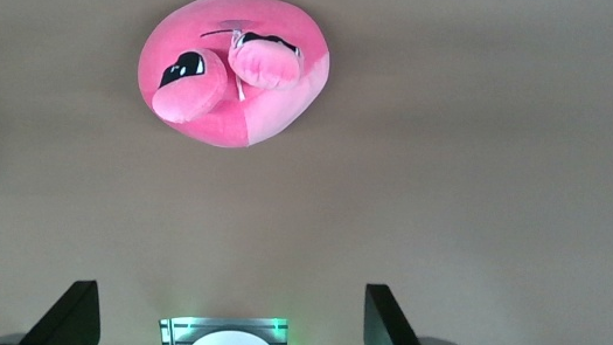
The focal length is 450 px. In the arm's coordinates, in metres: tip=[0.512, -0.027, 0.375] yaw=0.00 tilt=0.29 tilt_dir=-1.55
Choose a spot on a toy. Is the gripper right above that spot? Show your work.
Toy: pixel (234, 63)
Spot straight below the gripper: (248, 92)
Gap right in the picture ≈ -0.010 m
Gap up in the picture ≈ 0.031 m
Picture right, in the arm's axes = (cos(yaw), sin(yaw)) = (cos(0.00), sin(0.00)) = (1.000, 0.000)
Picture up, in the arm's axes = (-sin(yaw), cos(yaw)) = (0.000, 1.000)
Move = gap right × picture right + gap up × picture up = -0.010 × (1.000, 0.000) + 0.031 × (0.000, 1.000) = (-0.010, 0.031) m
Target = tip + move = (0.512, -0.027) + (-0.010, 0.031) = (0.502, 0.004) m
Length of the move = √((-0.010)² + 0.031²) = 0.033 m
Lined up (within 0.02 m)? 0.033 ≥ 0.02, so no
